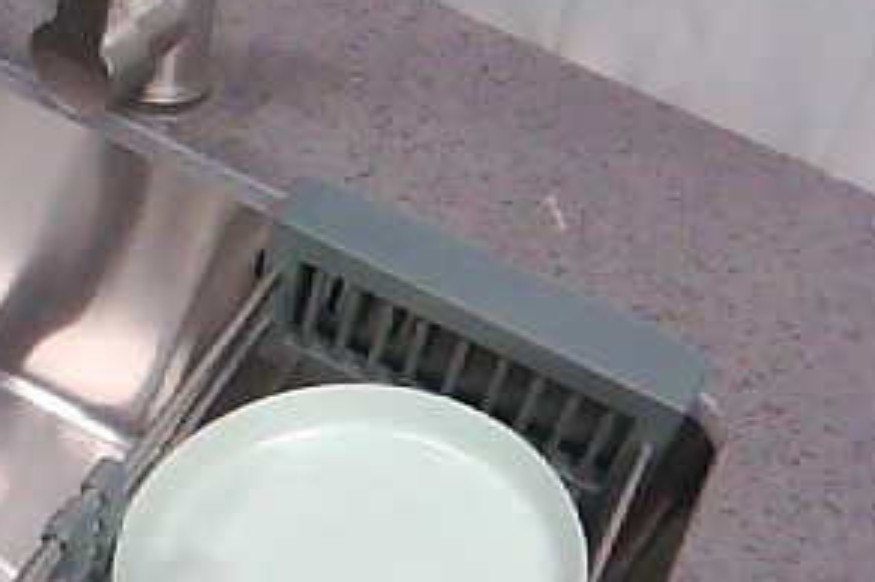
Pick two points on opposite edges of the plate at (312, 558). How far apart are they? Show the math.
Real size ≈ 17.9 cm
Opposite edges: (116, 572), (582, 540)
Size in the image = √((582 - 116)² + (572 - 540)²) = 467 px
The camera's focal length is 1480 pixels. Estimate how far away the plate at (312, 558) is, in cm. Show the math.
Distance from the camera = focal length · real size / size in the image = 1480 · 17.9 / 467 = 56.7 cm
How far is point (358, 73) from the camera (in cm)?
70.6
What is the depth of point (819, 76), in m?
0.694
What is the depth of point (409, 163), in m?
0.670
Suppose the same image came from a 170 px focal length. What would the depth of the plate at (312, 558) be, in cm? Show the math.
Distance from the camera = focal length · real size / size in the image = 170 · 17.9 / 467 = 6.5 cm
